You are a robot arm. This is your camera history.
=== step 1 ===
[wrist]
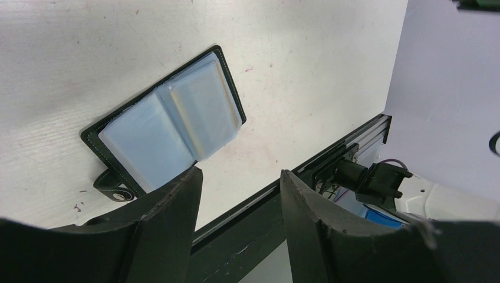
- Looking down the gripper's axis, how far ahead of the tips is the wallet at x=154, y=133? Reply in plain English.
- Roughly 8.2 cm.
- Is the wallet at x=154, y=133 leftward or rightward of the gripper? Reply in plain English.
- From what I can see, left.
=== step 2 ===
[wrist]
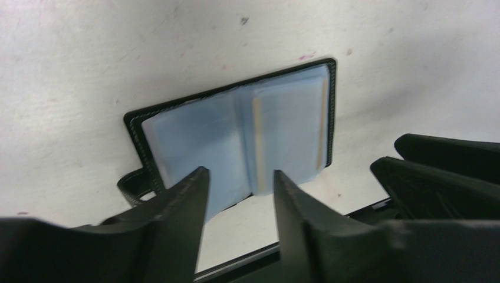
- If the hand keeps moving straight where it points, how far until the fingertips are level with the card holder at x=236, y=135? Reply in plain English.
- 4.3 cm from the fingertips.
